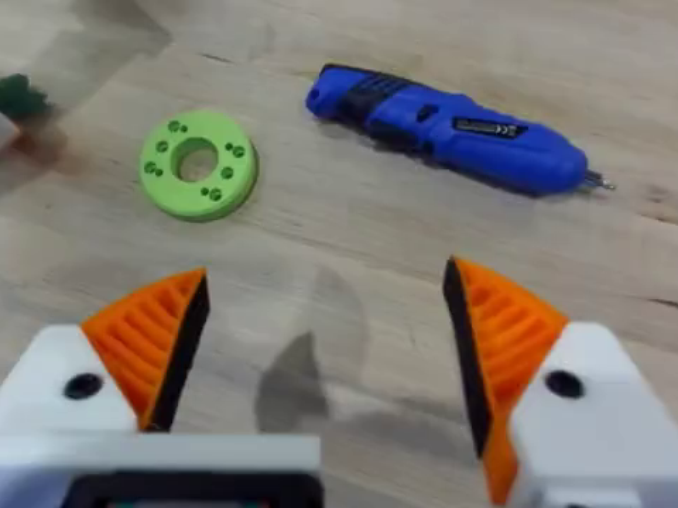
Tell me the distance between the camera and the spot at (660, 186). 40.0 cm
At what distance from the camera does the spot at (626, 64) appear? 42.7 cm
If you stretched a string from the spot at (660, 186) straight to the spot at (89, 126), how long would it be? 45.5 cm
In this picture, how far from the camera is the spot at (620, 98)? 42.0 cm
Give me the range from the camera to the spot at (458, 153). 37.8 cm
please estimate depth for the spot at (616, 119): 41.5 cm
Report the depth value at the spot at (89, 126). 42.4 cm
